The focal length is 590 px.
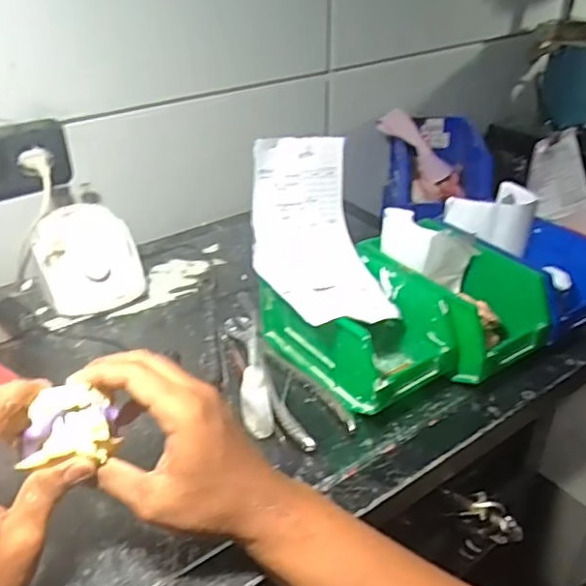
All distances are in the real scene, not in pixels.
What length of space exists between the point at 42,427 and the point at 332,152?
0.347 meters

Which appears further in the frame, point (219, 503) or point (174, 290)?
point (174, 290)

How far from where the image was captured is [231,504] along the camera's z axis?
367 millimetres

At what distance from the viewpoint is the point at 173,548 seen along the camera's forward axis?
40.9 cm

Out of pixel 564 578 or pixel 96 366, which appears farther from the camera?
pixel 564 578

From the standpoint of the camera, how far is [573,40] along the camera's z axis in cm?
103.2

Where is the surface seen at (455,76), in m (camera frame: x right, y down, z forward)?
(0.284, -0.377, 1.038)

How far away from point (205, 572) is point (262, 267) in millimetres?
251

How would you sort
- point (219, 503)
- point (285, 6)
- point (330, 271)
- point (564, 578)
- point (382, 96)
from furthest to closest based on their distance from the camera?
point (382, 96), point (285, 6), point (564, 578), point (330, 271), point (219, 503)

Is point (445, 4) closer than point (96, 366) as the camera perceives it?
No

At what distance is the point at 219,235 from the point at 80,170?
0.190 metres

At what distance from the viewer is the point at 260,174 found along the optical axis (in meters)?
0.519

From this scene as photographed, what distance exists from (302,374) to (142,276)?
23.0 centimetres

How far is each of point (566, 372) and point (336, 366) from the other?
219 millimetres

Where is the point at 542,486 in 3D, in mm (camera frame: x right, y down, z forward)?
(269, 209, 640)

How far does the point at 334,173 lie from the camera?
22.17 inches

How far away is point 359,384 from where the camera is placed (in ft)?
1.658

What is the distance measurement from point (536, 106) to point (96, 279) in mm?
940

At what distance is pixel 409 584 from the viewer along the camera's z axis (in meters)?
0.354

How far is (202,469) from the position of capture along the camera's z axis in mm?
364

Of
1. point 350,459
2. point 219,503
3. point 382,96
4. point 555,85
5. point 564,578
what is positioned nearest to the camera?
point 219,503

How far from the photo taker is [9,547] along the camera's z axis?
0.318 metres

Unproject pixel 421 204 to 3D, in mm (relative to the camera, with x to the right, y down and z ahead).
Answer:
(194, -134, 899)
